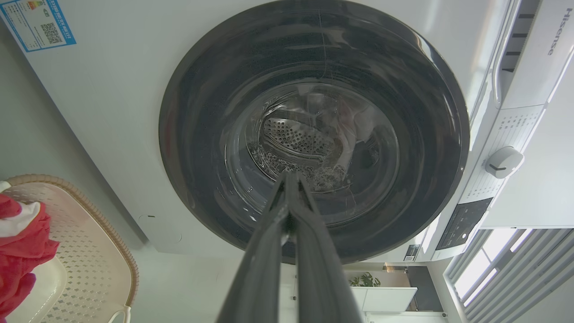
Q: Give me the range from the camera to the point at [339, 240]. In mm, please.
A: 450 mm
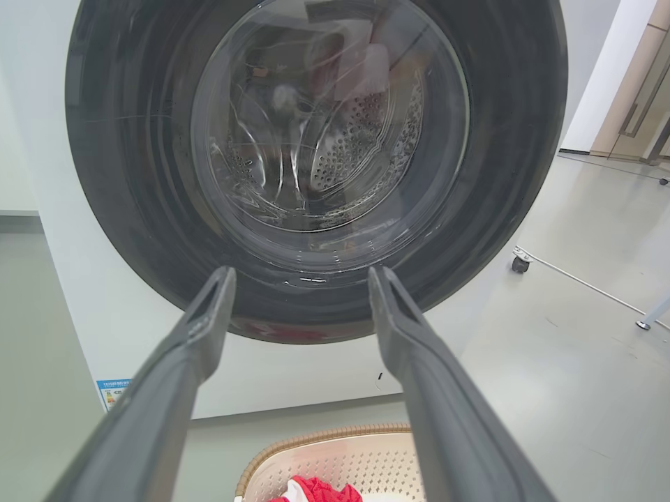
Q: Give me the range from the camera to the point at [69, 19]. In mm, please.
A: 252 mm
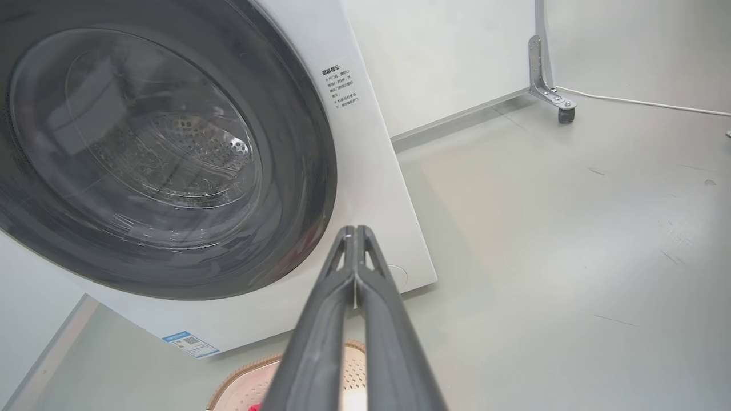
Q: Give me the range from the camera to the point at [250, 185]. In mm, please.
A: 422 mm
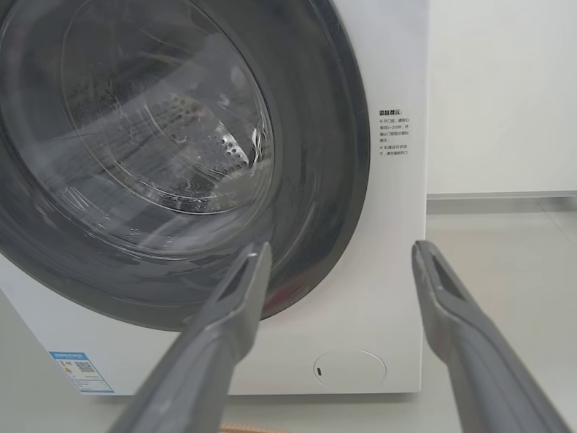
Q: Give me the range from the camera to the point at [527, 132]. In mm, please.
A: 895 mm
